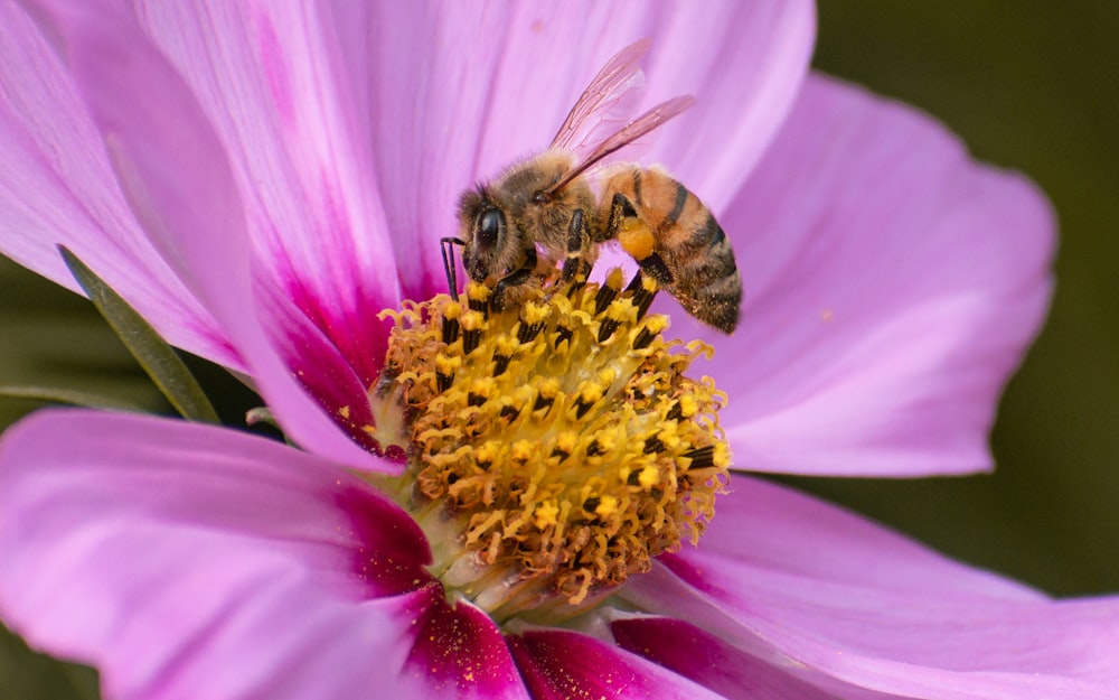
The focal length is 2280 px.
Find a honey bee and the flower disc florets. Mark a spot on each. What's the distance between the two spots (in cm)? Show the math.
Honey bee: at (588, 221), depth ≈ 9.8 cm
Flower disc florets: at (552, 441), depth ≈ 9.3 cm
Offset across the image ≈ 0.9 cm
Depth offset = 9.8 - 9.3 = 0.5 cm
Distance = sqrt(offset across the image^2 + depth offset^2) = sqrt(0.9^2 + 0.5^2) = 1.0 cm
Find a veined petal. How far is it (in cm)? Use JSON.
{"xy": [876, 292], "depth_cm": 12.0}
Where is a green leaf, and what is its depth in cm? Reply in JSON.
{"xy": [146, 345], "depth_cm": 8.4}
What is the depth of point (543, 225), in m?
0.096
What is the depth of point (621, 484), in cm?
9.4
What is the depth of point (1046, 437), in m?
0.131
